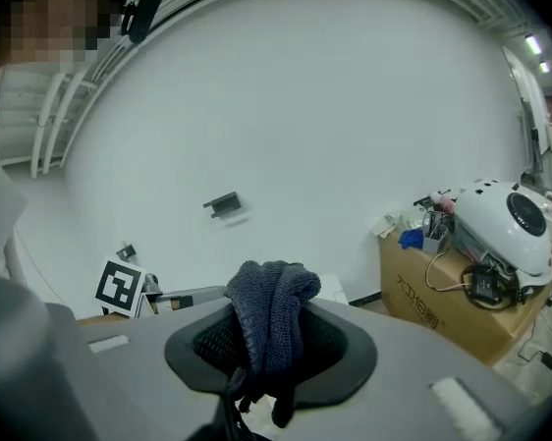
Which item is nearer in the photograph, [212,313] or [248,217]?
[212,313]

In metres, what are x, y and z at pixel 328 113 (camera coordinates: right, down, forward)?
(0.267, -0.540, 0.635)

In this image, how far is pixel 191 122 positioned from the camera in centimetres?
69.6

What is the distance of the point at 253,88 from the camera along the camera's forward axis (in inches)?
24.58

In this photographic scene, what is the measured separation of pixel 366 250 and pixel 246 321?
0.994m

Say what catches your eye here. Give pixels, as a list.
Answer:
- dark cloth [270, 301]

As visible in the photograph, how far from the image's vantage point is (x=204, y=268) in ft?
3.258

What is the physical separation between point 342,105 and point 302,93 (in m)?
0.213

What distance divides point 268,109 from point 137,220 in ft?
4.088

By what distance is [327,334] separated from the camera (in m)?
0.065

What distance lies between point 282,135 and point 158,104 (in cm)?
84.8

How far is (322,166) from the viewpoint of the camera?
2.379 ft

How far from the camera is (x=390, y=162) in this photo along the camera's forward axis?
671 mm

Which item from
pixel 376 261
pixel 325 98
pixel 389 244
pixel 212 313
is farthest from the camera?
pixel 376 261

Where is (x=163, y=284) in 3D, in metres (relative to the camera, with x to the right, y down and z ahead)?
(-1.023, 0.585, 1.096)

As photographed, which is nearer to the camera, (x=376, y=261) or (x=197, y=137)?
(x=197, y=137)

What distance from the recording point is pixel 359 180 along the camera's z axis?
725 mm

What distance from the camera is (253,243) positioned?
901mm
